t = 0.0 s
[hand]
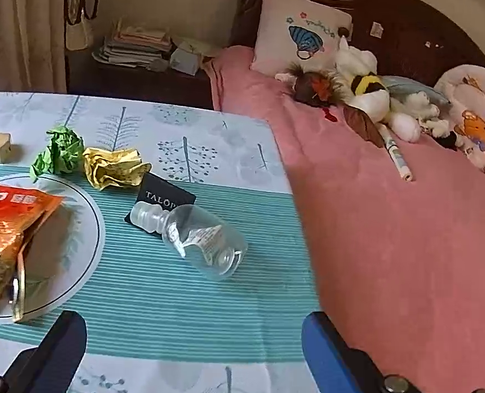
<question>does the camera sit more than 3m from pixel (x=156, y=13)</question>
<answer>No.</answer>
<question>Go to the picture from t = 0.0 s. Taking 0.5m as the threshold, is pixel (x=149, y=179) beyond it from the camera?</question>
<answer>No.</answer>
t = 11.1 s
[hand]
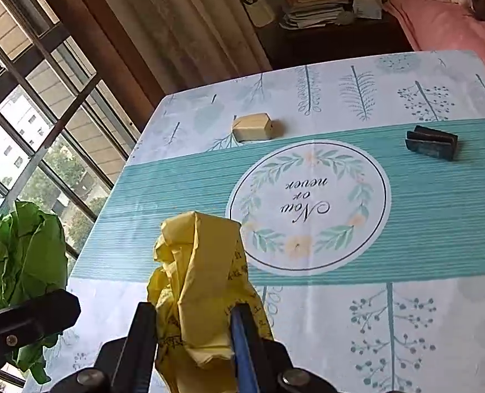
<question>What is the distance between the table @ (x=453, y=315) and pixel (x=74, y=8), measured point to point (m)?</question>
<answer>1.13</answer>
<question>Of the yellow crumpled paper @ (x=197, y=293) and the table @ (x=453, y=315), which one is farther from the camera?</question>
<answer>table</answer>
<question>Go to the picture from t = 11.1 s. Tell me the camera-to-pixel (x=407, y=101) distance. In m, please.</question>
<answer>0.49</answer>
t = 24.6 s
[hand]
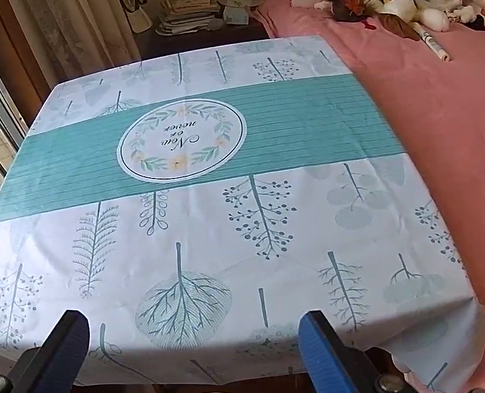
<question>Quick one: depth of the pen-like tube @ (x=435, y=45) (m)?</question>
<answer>1.05</answer>
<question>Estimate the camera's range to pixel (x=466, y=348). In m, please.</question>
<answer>0.34</answer>
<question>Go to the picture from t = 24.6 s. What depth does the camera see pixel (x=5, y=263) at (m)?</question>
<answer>0.41</answer>
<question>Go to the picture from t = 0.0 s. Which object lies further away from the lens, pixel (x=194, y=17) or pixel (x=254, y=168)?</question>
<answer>pixel (x=194, y=17)</answer>
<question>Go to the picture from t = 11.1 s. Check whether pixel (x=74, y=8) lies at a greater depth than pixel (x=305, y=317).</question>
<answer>Yes.</answer>
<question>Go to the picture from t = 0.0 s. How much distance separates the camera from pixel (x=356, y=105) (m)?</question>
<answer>1.17</answer>
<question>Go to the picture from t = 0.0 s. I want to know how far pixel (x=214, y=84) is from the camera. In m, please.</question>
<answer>1.30</answer>
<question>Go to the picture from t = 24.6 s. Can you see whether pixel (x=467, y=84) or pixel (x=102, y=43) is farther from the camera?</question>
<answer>pixel (x=102, y=43)</answer>
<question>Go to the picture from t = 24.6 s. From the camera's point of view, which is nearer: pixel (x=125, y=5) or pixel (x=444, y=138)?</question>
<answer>pixel (x=444, y=138)</answer>
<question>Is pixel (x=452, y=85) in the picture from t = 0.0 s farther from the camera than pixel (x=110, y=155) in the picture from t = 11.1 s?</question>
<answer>Yes.</answer>
